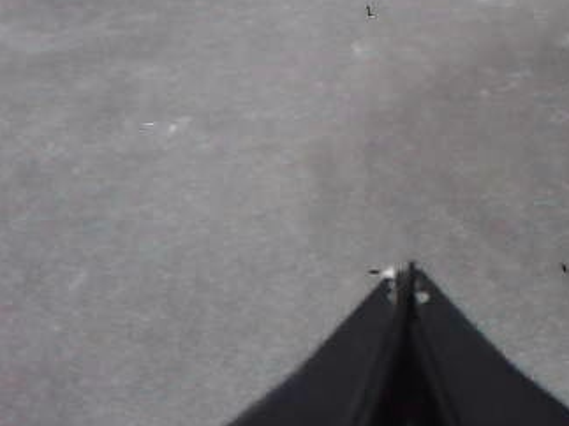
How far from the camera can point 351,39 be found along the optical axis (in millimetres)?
476

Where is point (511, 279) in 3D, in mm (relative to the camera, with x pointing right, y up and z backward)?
(86, -26, -298)

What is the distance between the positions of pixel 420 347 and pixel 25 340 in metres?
0.235

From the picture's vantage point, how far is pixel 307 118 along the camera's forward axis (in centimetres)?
40.9

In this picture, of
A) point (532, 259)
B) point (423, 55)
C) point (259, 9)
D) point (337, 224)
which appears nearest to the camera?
point (532, 259)

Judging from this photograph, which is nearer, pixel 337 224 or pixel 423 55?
pixel 337 224

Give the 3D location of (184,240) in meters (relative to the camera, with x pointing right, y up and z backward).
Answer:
(-0.041, -0.011, -0.345)

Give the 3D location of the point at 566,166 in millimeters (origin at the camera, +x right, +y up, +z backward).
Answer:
(127, 20, -348)

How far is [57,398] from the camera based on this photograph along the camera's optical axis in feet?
0.943

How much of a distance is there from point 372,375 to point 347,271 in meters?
0.219

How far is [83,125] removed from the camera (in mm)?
432

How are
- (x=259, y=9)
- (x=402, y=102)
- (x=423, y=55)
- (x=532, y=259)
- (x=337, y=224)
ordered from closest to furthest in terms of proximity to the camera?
(x=532, y=259), (x=337, y=224), (x=402, y=102), (x=423, y=55), (x=259, y=9)

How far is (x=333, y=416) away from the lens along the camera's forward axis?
8.8 centimetres

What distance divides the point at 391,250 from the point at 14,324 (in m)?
0.142

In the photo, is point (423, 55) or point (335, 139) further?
point (423, 55)

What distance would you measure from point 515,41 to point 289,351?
10.06 inches

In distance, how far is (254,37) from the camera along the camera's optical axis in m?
0.494

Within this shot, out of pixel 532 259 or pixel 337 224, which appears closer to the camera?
pixel 532 259

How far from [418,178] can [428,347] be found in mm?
260

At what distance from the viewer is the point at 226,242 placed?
13.37 inches

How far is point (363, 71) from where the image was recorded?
0.444 meters

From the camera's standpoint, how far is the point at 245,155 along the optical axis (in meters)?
0.389

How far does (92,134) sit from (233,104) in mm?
71
